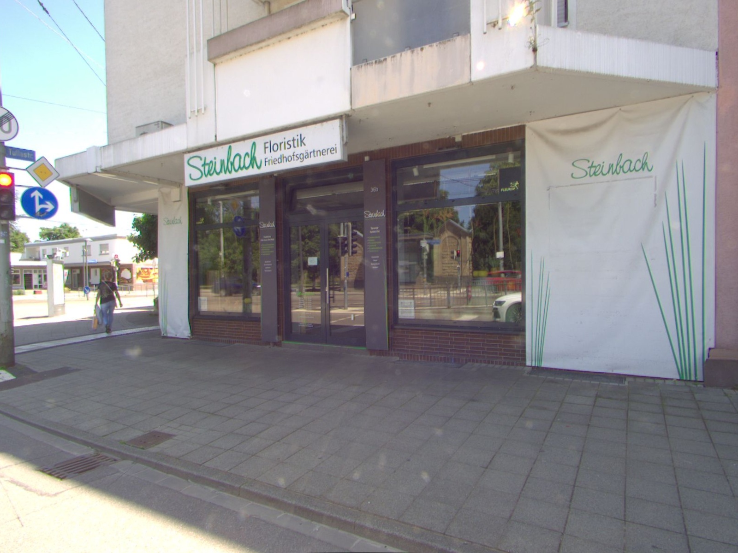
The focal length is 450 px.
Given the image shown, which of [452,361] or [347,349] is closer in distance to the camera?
[452,361]

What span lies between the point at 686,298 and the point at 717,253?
1.89 ft

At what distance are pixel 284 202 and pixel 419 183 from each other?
2.58m

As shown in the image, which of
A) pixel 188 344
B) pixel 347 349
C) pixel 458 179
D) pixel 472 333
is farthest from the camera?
pixel 188 344

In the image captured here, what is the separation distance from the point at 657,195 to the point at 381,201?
371 cm

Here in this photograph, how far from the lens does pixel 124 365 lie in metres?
7.55

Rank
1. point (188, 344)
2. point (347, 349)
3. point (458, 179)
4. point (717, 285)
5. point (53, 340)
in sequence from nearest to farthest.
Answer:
point (717, 285) → point (347, 349) → point (458, 179) → point (188, 344) → point (53, 340)

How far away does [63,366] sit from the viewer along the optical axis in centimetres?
776

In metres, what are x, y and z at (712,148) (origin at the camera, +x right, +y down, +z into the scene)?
(3.94, -1.41, 5.30)

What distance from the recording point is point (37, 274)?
6271cm

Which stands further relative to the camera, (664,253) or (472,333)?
(472,333)

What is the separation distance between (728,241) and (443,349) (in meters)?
3.71

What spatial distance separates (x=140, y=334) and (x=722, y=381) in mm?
11267

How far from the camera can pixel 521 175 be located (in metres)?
6.42

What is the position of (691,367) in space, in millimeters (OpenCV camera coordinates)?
(3806, 1042, 5414)

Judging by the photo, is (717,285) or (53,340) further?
(53,340)

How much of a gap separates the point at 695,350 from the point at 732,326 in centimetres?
45

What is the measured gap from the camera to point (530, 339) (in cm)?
628

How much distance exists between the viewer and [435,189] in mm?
8269

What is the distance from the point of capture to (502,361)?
6495 mm

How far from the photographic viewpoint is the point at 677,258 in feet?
18.0

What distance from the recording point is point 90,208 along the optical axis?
10414mm

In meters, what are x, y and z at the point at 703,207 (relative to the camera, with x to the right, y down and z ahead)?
(3.90, -0.77, 5.37)
